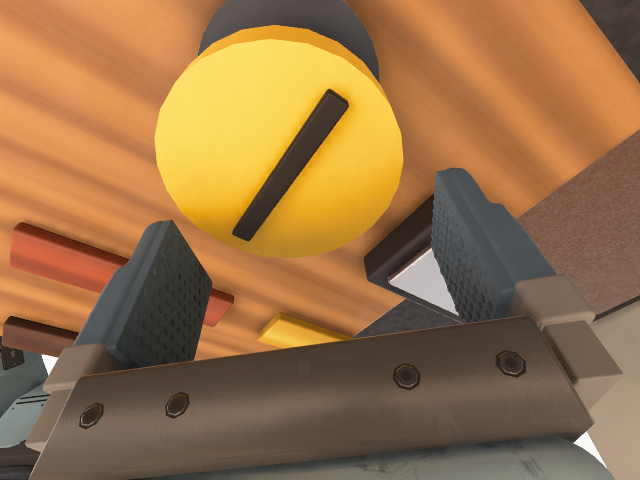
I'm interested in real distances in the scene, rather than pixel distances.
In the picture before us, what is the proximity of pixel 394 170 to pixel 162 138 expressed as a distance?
7.9 centimetres

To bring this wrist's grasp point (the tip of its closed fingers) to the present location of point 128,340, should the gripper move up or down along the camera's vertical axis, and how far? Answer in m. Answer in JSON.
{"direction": "down", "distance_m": 0.029}

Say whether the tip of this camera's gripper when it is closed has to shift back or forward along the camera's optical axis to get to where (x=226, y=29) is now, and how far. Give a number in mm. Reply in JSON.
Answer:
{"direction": "forward", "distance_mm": 27}

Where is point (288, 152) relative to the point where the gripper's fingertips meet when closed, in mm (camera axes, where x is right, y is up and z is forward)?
(-6, 26, -21)

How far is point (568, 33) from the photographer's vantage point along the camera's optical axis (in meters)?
0.18

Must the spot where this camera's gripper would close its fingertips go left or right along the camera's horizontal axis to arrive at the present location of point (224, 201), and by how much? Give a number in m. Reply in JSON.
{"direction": "left", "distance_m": 0.032}

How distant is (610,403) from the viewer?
1783mm

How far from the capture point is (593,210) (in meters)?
1.36

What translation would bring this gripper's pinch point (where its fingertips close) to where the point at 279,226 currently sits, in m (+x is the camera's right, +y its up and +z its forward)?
(-0.012, 0.003, 0.005)

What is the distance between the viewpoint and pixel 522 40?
185mm

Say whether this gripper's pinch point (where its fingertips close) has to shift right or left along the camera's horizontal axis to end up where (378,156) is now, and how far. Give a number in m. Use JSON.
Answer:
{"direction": "right", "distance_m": 0.024}

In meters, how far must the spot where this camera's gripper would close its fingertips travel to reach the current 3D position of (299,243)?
0.01

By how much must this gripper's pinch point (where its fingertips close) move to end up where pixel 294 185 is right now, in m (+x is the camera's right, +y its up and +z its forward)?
(-0.005, 0.018, -0.008)

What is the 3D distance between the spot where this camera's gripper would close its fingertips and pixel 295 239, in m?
0.01

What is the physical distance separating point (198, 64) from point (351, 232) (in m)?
0.08

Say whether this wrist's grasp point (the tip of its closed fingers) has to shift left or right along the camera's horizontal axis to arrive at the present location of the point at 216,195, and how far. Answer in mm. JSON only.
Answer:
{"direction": "left", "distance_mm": 35}

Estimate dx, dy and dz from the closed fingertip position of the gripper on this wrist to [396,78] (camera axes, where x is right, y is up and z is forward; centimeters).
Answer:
(4.9, 9.3, 6.6)

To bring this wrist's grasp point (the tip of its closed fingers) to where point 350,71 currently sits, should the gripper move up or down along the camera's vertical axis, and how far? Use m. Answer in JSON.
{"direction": "up", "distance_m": 0.046}

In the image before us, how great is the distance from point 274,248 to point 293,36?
0.08 m

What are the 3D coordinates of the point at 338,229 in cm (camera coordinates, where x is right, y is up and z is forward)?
(0.8, 0.4, 13.8)
